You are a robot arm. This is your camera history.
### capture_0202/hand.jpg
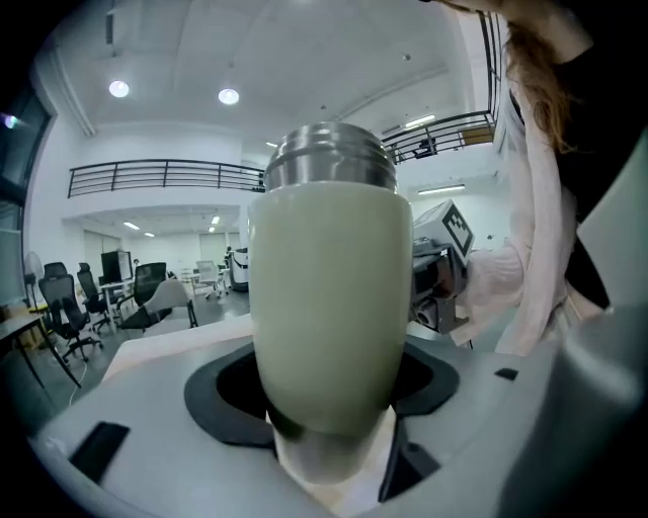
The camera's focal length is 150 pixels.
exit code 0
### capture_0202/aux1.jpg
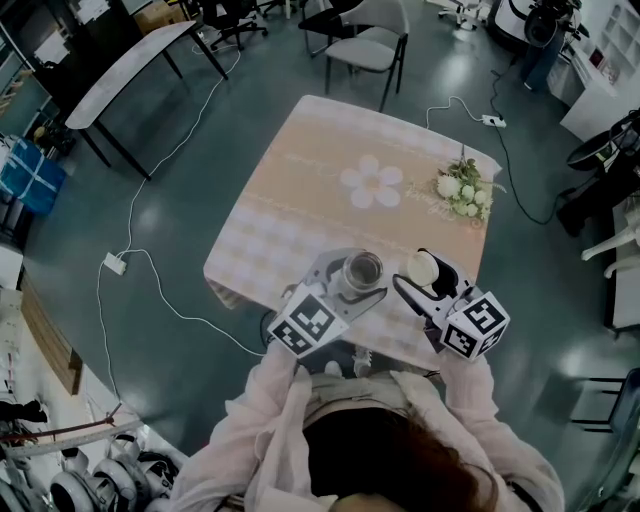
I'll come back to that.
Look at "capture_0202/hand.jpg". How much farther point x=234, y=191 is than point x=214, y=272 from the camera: 0.96 meters.
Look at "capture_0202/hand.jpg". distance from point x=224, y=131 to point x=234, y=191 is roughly 2.19 meters
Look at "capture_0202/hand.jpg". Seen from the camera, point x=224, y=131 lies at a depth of 3.47 meters.
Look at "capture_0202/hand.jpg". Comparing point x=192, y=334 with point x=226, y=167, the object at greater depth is point x=226, y=167.
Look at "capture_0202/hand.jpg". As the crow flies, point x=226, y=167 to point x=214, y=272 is 3.22 meters.
